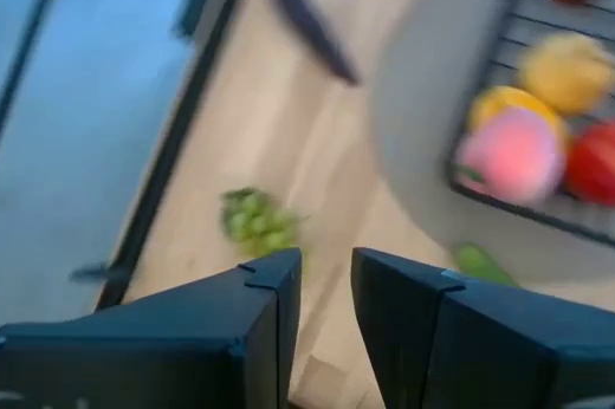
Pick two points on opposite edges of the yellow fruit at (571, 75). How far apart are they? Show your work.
Real span ≈ 8.0 cm
Opposite edges: (539, 43), (599, 102)
Span in the image = √((599 − 539)² + (102 − 43)²) = 84 px
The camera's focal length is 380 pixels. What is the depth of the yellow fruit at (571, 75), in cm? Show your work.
Depth = focal length × real span / span in the image = 380 × 8.0 / 84 = 36.2 cm
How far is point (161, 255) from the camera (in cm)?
47.9
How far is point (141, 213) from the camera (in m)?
0.48
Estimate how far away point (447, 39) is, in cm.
43.5
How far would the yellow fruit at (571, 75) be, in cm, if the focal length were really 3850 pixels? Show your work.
Depth = focal length × real span / span in the image = 3850 × 8.0 / 84 = 366.7 cm
